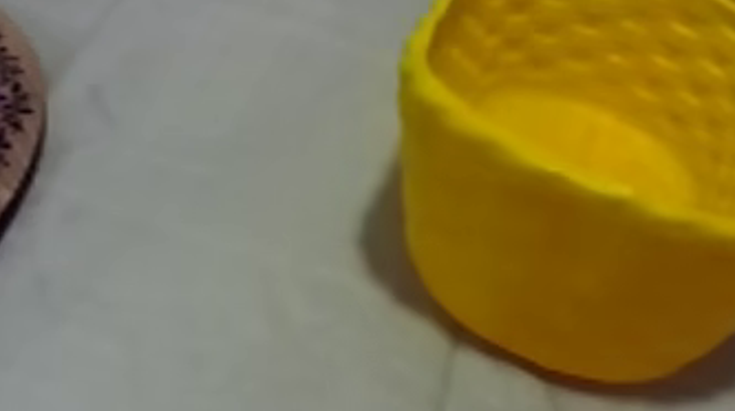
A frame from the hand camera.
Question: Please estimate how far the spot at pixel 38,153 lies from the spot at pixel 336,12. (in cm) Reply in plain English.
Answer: Somewhere around 20 cm.

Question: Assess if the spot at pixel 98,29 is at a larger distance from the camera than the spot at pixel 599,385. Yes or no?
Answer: yes

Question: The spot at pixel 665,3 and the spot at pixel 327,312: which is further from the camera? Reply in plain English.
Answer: The spot at pixel 665,3 is deeper.

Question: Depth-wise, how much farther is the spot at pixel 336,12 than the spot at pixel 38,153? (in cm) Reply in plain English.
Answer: The gap is 13 cm.

